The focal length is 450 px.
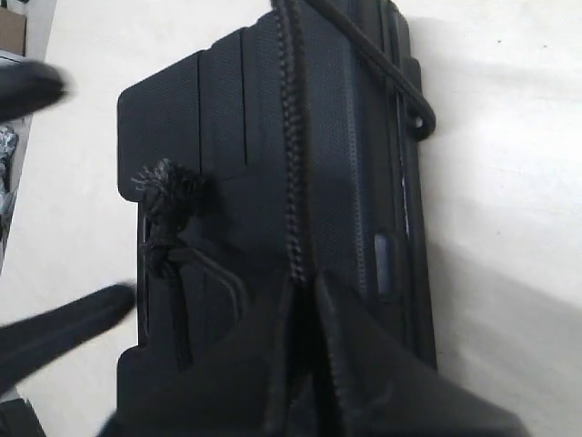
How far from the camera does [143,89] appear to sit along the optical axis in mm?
288

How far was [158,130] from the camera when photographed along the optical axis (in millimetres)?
273

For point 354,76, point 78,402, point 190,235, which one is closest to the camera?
point 354,76

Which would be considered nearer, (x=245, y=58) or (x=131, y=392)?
(x=245, y=58)

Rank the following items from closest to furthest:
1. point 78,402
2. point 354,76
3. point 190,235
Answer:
point 354,76 → point 190,235 → point 78,402

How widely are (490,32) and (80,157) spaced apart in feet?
1.445

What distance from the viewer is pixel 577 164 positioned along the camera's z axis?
0.619ft

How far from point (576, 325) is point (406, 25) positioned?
6.16 inches

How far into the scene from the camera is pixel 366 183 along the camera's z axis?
18.1cm

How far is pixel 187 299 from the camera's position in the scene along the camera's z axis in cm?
23.8

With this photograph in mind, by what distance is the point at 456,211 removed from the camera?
8.66 inches

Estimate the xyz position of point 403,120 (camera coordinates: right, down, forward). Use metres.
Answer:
(0.051, -0.036, 0.204)

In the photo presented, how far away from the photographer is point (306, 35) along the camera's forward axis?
20.5cm

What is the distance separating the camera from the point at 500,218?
0.679 ft

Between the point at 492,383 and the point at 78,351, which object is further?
the point at 78,351

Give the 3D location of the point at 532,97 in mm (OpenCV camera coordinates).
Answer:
(109, -46, 203)

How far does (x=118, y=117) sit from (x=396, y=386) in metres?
0.288

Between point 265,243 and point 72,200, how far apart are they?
38.1cm

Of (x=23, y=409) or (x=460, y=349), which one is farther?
(x=23, y=409)

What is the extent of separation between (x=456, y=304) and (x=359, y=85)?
11.4cm

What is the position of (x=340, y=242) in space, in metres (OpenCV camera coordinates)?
(0.021, 0.018, 0.189)

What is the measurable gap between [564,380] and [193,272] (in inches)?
6.87

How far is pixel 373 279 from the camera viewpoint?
0.180m
